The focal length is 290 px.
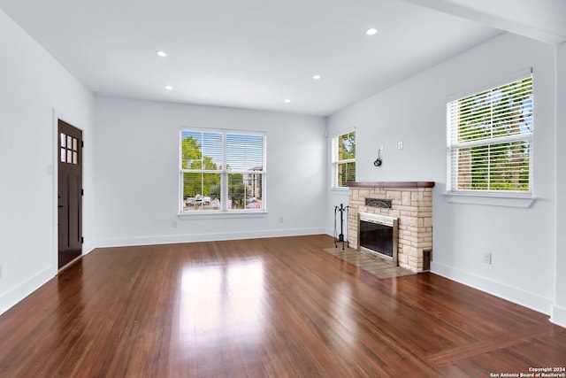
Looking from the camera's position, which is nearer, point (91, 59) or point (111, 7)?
point (111, 7)

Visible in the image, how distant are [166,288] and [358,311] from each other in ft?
7.02

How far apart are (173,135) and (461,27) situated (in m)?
4.96

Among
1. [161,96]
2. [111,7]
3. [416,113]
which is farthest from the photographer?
[161,96]

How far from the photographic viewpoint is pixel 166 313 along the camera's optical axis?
2691 millimetres

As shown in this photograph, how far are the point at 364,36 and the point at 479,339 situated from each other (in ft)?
9.94

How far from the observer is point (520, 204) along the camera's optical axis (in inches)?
116

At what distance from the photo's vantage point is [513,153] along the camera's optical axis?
308 centimetres

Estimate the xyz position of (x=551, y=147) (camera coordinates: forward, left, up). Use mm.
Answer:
(2691, -2477, 384)

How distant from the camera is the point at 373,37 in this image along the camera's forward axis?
3186 mm

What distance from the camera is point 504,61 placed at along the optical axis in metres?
3.11

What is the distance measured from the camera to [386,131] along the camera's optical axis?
491 cm

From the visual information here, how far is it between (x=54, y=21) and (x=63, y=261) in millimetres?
3044

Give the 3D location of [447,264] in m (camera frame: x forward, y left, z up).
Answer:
(3.77, -2.13, -0.97)

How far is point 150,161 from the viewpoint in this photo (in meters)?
5.71

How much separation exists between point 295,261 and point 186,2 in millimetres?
3520

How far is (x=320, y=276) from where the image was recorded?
3.78 metres

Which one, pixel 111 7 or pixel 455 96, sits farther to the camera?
pixel 455 96

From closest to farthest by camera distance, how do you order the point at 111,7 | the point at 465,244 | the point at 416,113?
the point at 111,7 < the point at 465,244 < the point at 416,113

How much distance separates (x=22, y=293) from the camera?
3014 millimetres

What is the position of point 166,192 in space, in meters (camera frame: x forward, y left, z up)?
(5.80, 2.31, -0.07)

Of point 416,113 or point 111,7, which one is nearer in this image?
point 111,7

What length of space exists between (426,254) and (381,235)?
78 centimetres
